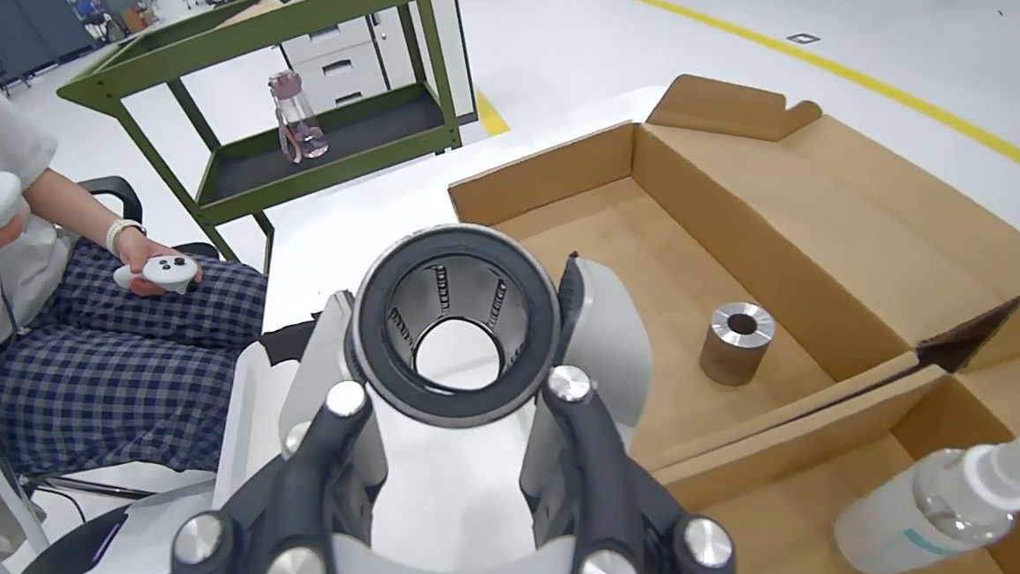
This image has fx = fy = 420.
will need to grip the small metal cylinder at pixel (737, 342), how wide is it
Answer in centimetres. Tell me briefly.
roughly 3.8 centimeters
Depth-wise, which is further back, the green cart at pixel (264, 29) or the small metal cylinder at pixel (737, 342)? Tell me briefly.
The green cart is deeper.
